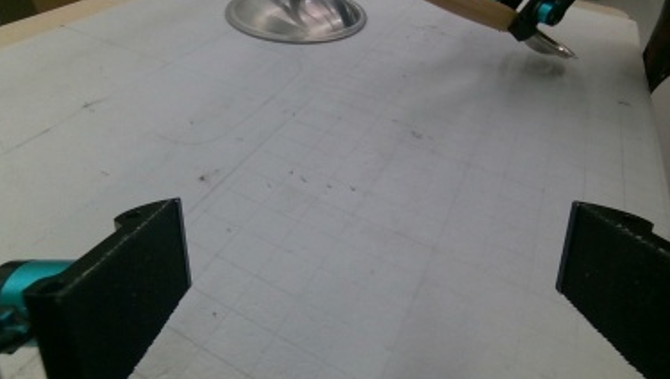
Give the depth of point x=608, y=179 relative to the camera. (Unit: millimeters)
Maybe 269 mm.
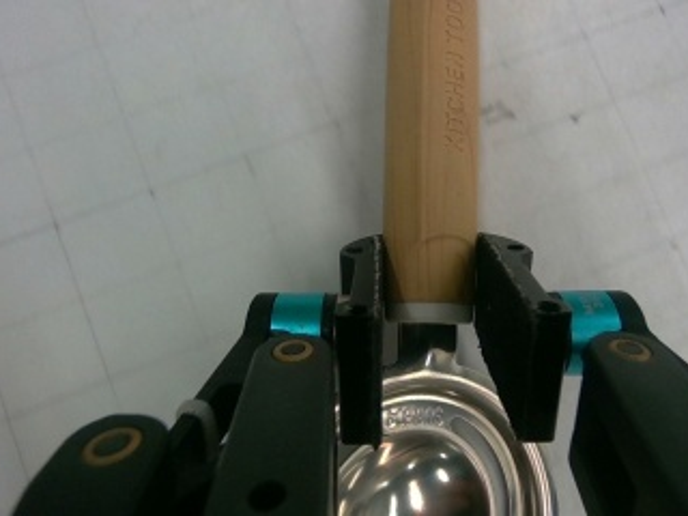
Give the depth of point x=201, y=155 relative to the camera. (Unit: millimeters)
Maybe 117 mm.
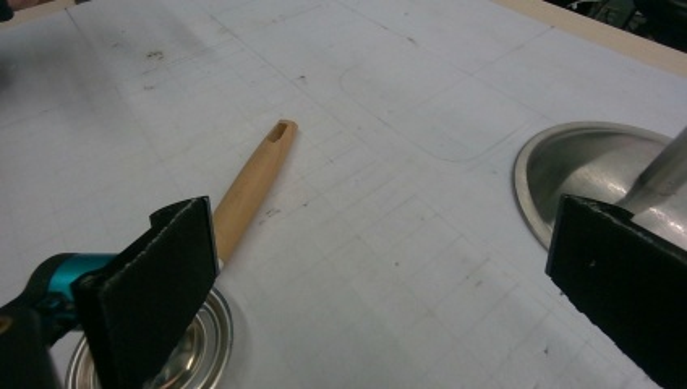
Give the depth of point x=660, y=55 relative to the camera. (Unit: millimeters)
Maybe 313 mm.
